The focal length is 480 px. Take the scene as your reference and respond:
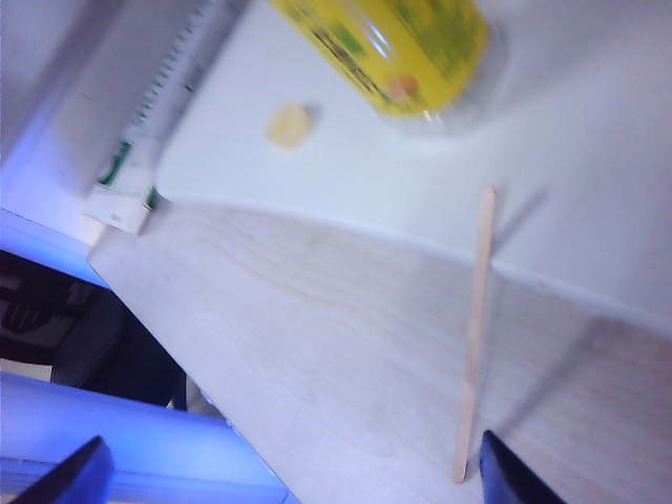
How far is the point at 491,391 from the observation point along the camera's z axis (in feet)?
0.757

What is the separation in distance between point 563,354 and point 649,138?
3.87 inches

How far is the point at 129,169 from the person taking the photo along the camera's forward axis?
1.842 ft

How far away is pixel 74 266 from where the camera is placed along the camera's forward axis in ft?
2.208

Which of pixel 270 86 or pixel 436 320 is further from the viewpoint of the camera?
pixel 270 86

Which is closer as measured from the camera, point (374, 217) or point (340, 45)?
point (340, 45)

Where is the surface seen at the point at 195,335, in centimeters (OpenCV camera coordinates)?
(-13.1, 7.6, 42.9)

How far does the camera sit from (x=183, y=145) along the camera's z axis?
0.490m

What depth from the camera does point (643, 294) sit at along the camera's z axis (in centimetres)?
15.2

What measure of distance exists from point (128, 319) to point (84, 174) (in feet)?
2.150

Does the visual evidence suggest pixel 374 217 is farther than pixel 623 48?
Yes

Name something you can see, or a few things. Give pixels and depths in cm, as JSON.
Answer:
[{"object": "bottle", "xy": [399, 47], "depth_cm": 19.3}, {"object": "stick", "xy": [475, 336], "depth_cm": 24.3}]

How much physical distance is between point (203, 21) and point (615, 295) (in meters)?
0.608

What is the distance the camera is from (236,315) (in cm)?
40.0

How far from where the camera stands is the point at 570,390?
0.682ft

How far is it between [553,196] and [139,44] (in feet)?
2.138

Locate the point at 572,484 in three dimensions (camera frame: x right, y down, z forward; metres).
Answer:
(0.093, 0.094, 0.193)

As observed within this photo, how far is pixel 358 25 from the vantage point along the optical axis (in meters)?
0.184
